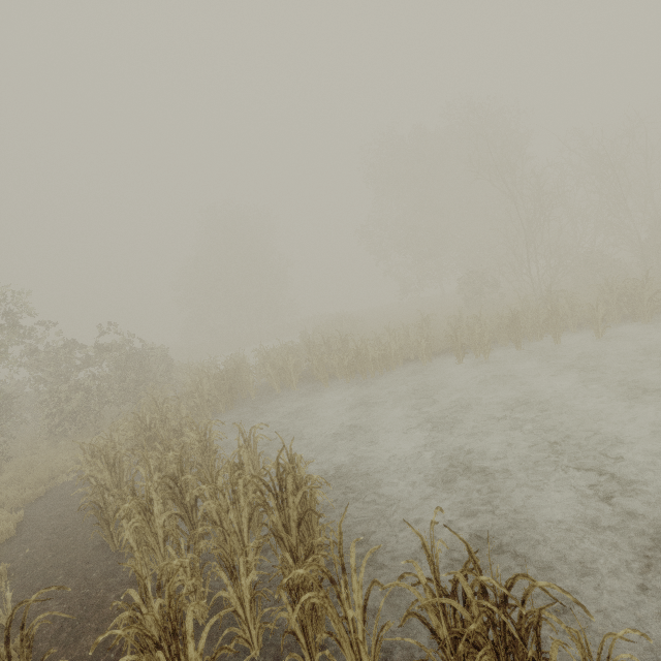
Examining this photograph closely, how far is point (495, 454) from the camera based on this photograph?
22.0 feet

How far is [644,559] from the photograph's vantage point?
395 cm

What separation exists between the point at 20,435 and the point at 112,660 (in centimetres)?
1946

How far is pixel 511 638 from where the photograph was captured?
2453 millimetres

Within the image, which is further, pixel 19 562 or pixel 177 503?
pixel 19 562

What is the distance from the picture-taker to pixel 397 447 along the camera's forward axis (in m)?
7.87

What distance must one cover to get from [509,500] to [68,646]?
6.71 metres

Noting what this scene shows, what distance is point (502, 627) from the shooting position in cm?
248

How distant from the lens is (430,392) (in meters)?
10.9

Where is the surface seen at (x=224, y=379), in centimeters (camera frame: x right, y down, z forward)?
(-457, 212, 1427)

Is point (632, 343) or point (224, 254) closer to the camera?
point (632, 343)

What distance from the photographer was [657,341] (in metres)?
10.8

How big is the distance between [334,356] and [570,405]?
26.7ft

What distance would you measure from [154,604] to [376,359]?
1090cm

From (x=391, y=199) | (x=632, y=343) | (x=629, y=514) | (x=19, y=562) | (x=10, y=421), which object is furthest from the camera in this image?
(x=391, y=199)

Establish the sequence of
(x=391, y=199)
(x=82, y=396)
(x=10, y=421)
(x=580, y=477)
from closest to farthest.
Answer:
(x=580, y=477), (x=82, y=396), (x=10, y=421), (x=391, y=199)

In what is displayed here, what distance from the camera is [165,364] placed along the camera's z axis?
19.6 meters

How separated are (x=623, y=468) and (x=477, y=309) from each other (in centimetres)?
1677

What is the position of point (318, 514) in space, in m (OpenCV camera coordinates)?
(-0.16, 2.49, 4.46)

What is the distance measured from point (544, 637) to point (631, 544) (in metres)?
1.84

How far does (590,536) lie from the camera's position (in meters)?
4.42
